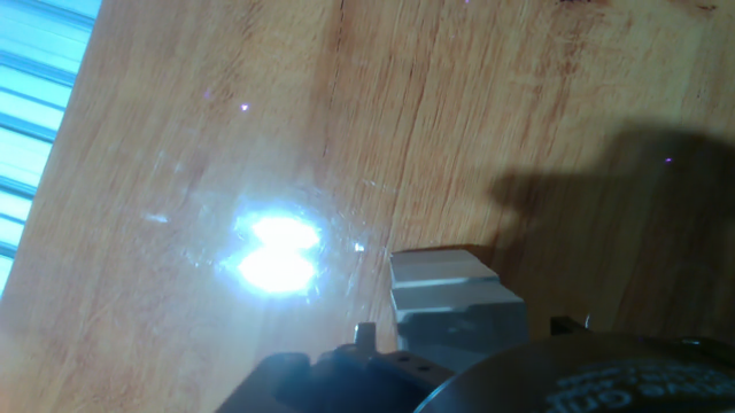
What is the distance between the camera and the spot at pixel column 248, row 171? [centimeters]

About 39.0 cm.

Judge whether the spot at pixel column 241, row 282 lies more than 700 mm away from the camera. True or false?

False.

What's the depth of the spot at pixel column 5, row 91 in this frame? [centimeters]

About 39.1 cm.

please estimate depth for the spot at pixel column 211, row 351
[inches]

About 15.2 in.

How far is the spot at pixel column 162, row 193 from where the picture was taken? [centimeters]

About 38.9 cm.

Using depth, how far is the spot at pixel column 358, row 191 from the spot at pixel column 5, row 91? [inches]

About 10.9 in.

